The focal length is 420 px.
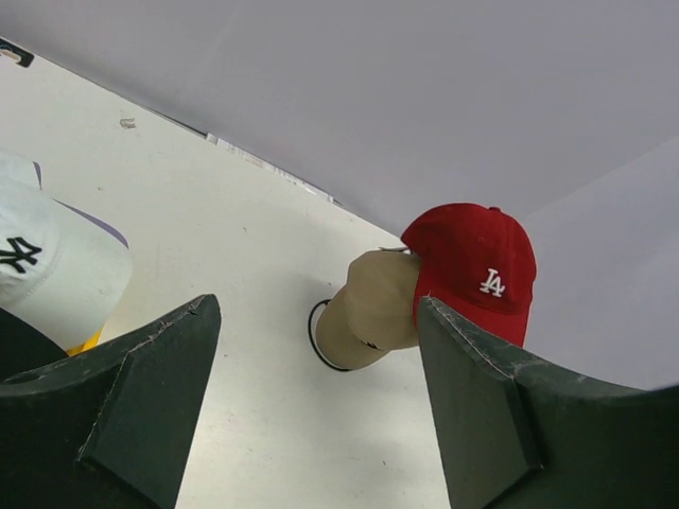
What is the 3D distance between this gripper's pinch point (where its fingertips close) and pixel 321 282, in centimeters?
69.4

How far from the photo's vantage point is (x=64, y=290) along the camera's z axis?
0.443 m

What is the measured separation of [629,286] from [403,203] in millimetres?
502

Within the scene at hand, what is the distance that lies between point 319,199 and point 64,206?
55.3cm

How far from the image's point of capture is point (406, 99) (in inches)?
30.40

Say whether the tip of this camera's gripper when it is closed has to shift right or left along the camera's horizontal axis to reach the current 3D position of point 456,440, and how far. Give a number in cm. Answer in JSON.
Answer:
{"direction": "right", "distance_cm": 3.6}

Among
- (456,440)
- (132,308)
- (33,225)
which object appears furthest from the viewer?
(132,308)

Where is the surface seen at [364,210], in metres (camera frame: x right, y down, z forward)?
(0.082, -0.120, 1.046)

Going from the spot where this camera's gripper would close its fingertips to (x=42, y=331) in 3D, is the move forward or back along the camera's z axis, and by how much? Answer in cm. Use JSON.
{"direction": "forward", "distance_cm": 29.5}

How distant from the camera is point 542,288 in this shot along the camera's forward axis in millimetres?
959

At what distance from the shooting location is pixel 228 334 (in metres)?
0.659

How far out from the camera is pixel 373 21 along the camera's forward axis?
65.1cm

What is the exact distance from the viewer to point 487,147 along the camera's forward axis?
0.870m

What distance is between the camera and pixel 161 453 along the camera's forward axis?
0.332 ft

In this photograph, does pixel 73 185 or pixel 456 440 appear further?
pixel 73 185

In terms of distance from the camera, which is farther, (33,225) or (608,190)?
(608,190)

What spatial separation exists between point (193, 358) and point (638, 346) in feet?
2.977

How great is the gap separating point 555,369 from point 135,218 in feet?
2.184

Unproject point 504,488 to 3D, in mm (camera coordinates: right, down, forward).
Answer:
(32, 42, 75)

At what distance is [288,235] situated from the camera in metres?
0.839

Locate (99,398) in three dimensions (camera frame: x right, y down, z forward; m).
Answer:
(-0.042, 0.025, 0.075)

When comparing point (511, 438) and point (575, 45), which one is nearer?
point (511, 438)

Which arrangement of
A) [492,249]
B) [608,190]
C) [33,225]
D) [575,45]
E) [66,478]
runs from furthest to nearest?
1. [608,190]
2. [575,45]
3. [492,249]
4. [33,225]
5. [66,478]

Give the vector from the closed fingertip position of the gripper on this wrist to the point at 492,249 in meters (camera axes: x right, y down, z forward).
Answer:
(0.210, -0.028, 0.377)

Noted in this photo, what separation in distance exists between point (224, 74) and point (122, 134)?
20.2cm

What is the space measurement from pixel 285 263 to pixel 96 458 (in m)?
0.730

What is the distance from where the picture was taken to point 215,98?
77.2 centimetres
